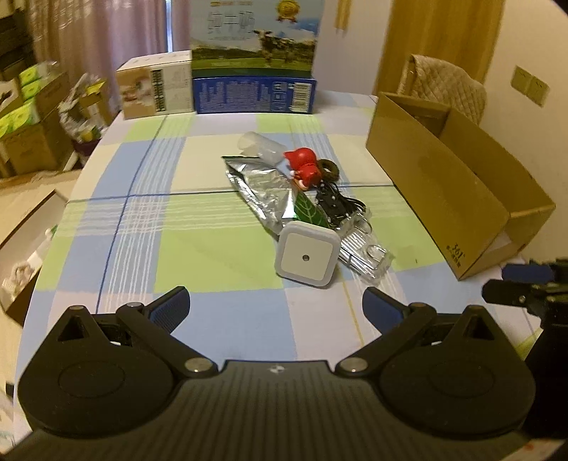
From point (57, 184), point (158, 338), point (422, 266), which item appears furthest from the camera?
point (57, 184)

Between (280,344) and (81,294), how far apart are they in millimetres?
245

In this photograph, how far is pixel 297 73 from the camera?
0.52 metres

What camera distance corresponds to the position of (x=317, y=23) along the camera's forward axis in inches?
16.89

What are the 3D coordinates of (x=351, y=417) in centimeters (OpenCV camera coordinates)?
(1.5, 3.9, 4.3)

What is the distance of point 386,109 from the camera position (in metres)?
0.42

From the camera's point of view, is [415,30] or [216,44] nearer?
[216,44]

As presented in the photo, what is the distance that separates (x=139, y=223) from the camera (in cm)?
33.3

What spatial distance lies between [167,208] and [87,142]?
84.3 cm

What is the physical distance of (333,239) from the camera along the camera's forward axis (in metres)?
0.27

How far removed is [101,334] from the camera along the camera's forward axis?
0.07 meters

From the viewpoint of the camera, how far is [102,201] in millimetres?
352

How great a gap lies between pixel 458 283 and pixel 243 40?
57.9cm

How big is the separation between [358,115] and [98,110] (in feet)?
3.19

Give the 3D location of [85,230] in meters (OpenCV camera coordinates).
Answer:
(-0.282, 0.004, 0.312)

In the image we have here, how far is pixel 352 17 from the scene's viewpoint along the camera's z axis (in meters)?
0.77

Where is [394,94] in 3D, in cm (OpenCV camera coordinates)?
(21.8, -25.3, 42.9)

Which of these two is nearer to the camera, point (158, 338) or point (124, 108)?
point (158, 338)

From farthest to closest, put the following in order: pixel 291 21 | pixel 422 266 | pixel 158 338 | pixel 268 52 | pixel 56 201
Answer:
pixel 56 201 > pixel 268 52 > pixel 291 21 > pixel 422 266 > pixel 158 338

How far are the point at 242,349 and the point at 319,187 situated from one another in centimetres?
26.8

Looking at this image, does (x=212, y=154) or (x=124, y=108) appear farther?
(x=124, y=108)

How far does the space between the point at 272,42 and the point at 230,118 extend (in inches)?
7.59

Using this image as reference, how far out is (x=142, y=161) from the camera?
422 millimetres
